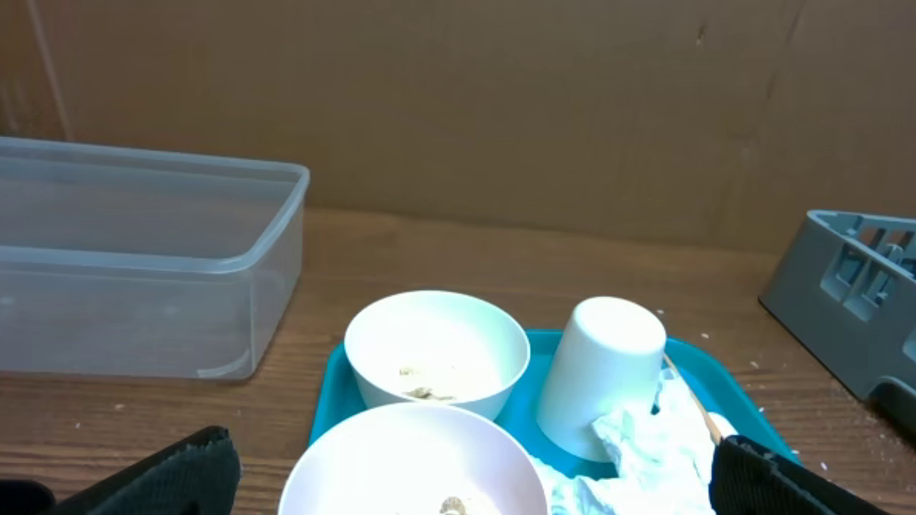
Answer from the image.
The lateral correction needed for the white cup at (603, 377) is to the right.
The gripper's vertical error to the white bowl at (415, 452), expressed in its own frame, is 11.8 centimetres down.
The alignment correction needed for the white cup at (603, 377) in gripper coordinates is 7.3 centimetres right and 10.5 centimetres down.
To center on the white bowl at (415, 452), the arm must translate left.
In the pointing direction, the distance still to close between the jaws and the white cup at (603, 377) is 16.2 centimetres.
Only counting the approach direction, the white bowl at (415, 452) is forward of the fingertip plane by 11.7 centimetres.
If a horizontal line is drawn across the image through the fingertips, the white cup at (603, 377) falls above it.
